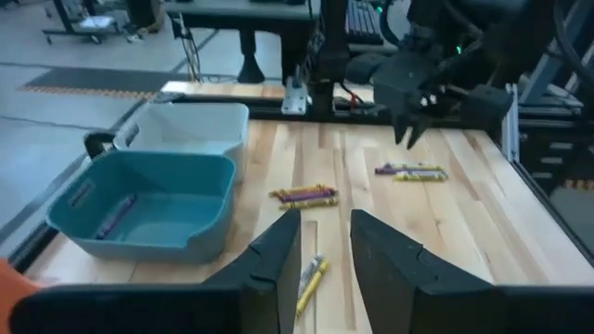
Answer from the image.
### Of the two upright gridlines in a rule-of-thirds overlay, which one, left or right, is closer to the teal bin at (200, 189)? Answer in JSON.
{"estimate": "left"}

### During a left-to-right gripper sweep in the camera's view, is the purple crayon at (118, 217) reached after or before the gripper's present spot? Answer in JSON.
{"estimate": "before"}

